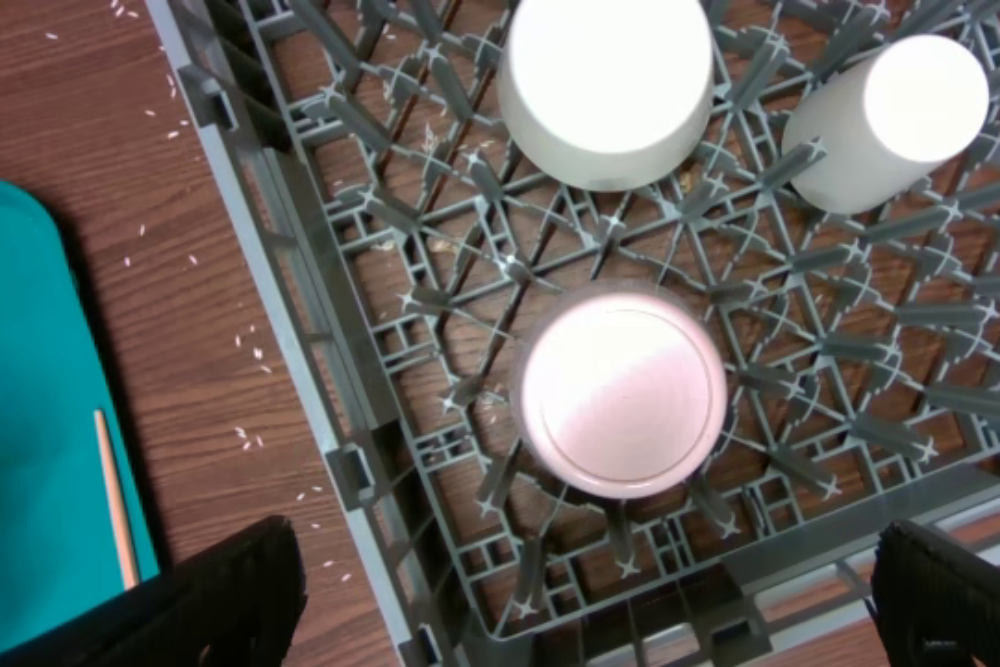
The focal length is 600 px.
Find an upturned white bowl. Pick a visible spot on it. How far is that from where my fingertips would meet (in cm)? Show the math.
Where the fingertips would meet: at (584, 551), depth ≈ 9.5 cm
Upturned white bowl: at (610, 84), depth ≈ 28.1 cm
Forward = object depth - fingertip depth = 28.1 - 9.5 = 18.6 cm
Right of the fingertips ≈ 1.2 cm
Down from the fingertips ≈ -15.0 cm
Distance = sqrt(forward^2 + right^2 + down^2) = sqrt(18.6^2 + 1.2^2 + (-15.0)^2) = 23.9 cm
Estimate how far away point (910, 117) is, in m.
0.260
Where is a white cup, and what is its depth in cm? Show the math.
Position in the image: (887, 119)
Edges: (852, 66), (919, 179)
Size in pixels = sqrt((919 - 852)^2 + (179 - 66)^2) = 131 px
True size ≈ 6.1 cm
Distance = focal length * true size / size in pixels = 600 * 6.1 / 131 = 27.9 cm
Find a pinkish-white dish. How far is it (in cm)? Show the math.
Position in the image: (626, 393)
Edges: (543, 315), (697, 468)
Size in pixels = sqrt((697 - 543)^2 + (468 - 315)^2) = 217 px
True size ≈ 10.3 cm
Distance = focal length * true size / size in pixels = 600 * 10.3 / 217 = 28.5 cm
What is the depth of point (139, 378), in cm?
37.3
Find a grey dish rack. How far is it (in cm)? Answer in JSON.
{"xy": [352, 427], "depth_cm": 29.9}
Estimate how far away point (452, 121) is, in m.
0.369
